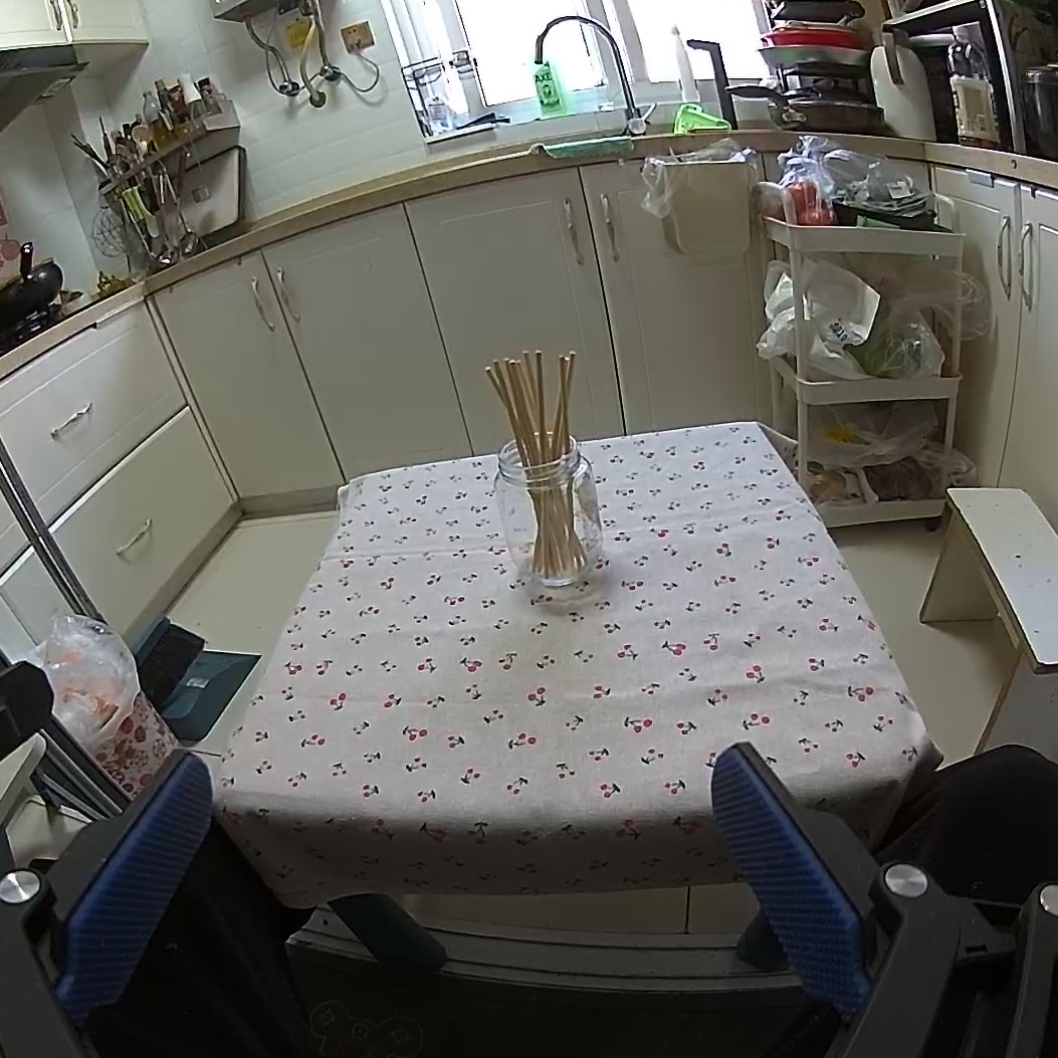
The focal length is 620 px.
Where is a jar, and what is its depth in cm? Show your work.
Pixel: (545, 502)
Opposite edges: (500, 518), (597, 505)
Span in the image = sqrt((597 - 500)^2 + (518 - 505)^2) = 98 px
True span ≈ 8.2 cm
Depth = focal length * true span / span in the image = 620 * 8.2 / 98 = 51.9 cm
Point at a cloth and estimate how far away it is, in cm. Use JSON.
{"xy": [449, 724], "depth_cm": 43.9}
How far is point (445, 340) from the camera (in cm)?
131.6
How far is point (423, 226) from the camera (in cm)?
114.8
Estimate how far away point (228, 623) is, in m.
1.40
